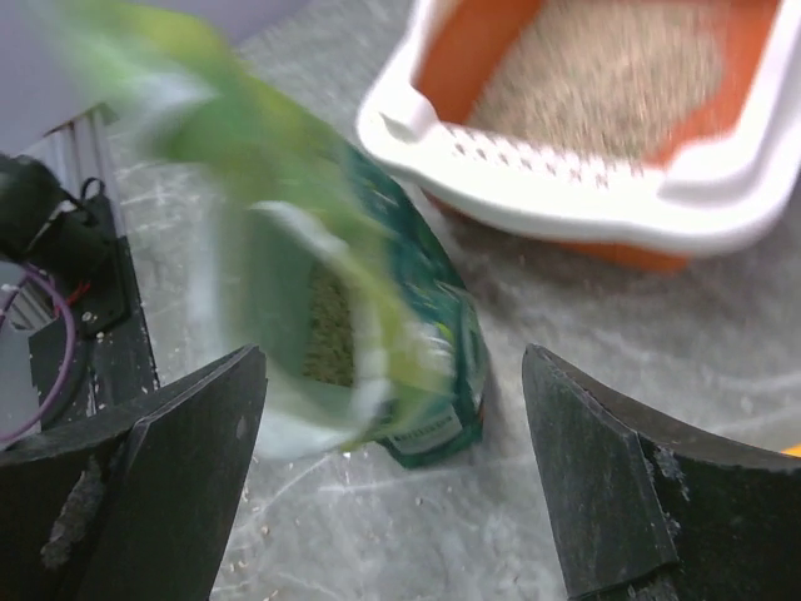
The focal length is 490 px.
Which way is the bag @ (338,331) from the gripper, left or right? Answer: Should be left.
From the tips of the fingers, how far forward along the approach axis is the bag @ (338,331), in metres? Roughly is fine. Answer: 0.14 metres more.
